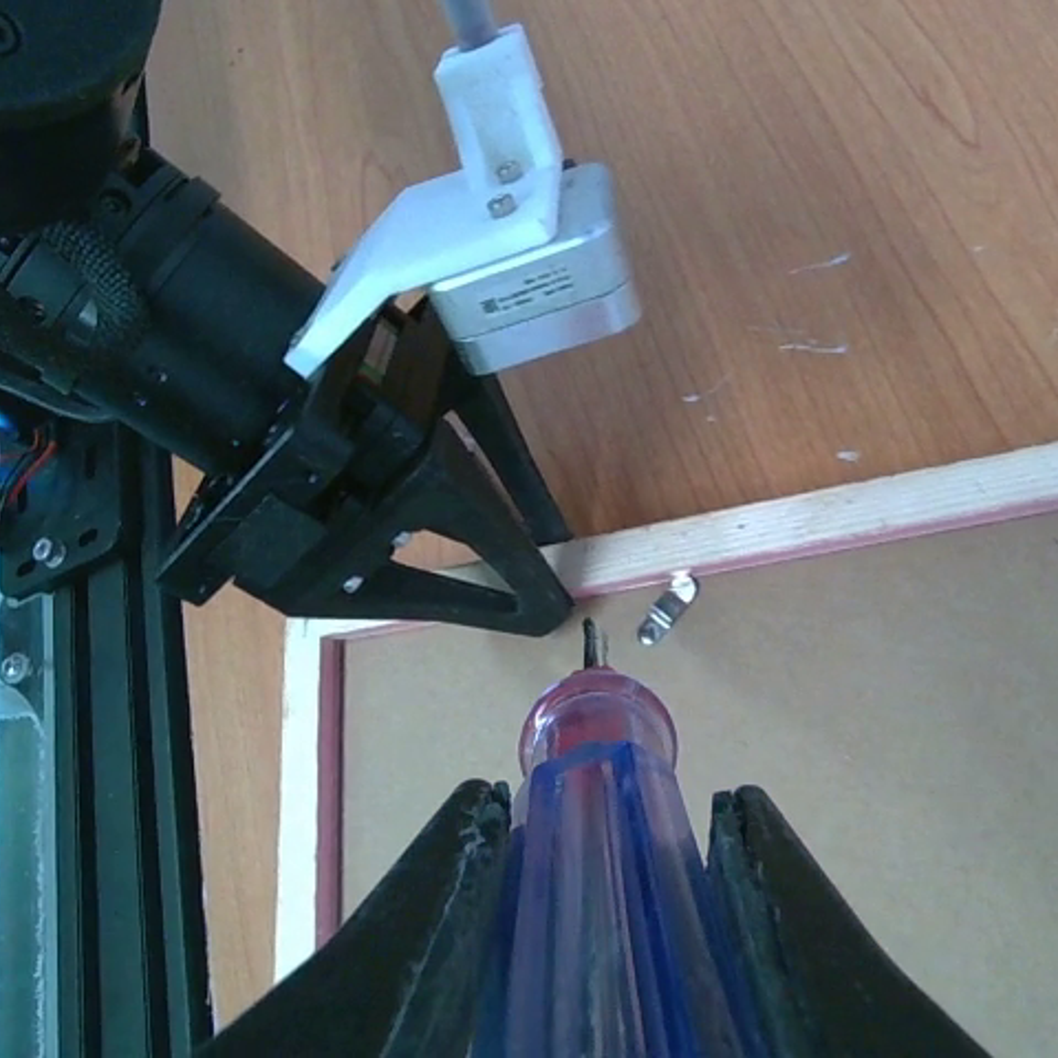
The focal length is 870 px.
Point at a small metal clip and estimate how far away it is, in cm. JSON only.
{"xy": [675, 600], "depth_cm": 25.4}
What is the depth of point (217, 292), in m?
0.186
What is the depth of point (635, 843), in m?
0.077
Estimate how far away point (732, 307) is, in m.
0.285
